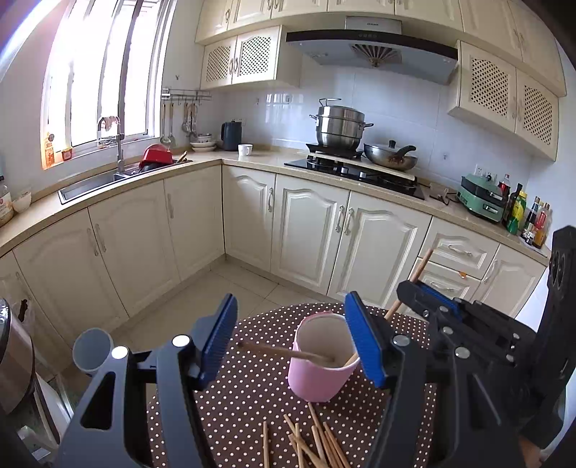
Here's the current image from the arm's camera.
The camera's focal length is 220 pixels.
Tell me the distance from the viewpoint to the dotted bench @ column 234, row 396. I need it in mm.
Its depth is about 245 mm.
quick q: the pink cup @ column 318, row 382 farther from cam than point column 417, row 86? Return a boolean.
False
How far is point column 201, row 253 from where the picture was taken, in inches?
Around 55.7 in.
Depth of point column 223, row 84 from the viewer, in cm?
It's 135.8 cm away.
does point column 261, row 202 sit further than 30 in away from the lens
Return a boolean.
True
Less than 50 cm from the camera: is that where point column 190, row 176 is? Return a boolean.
False
